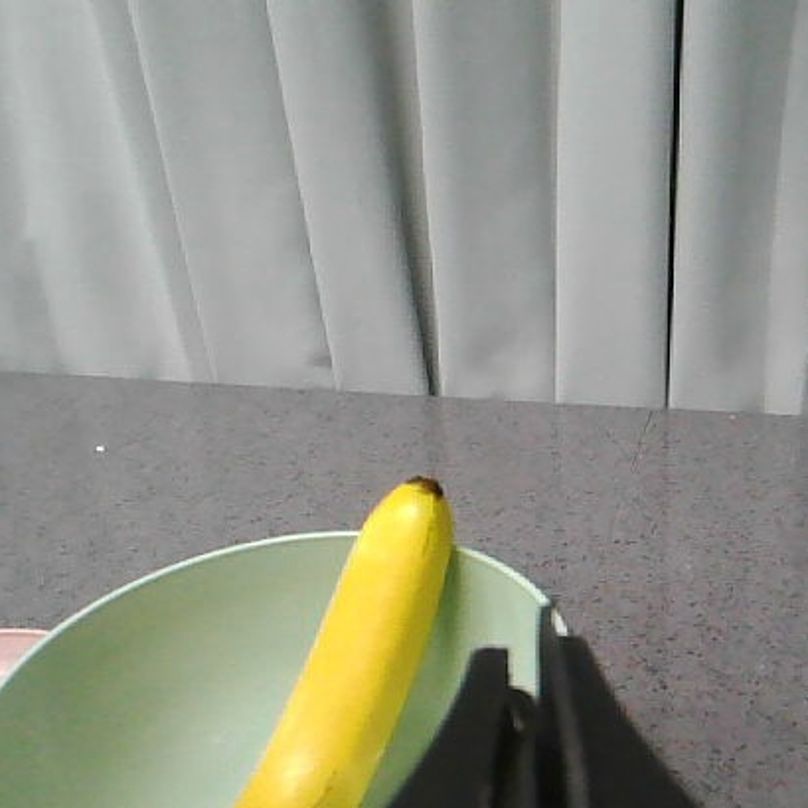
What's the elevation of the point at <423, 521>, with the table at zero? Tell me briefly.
The point at <423, 521> is 12.0cm above the table.
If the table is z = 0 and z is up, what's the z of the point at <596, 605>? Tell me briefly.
The point at <596, 605> is 0.0cm above the table.
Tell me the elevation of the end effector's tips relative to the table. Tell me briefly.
The tool tip's height over the table is 22.5cm.
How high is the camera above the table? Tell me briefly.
The lens's height over the table is 30.3cm.
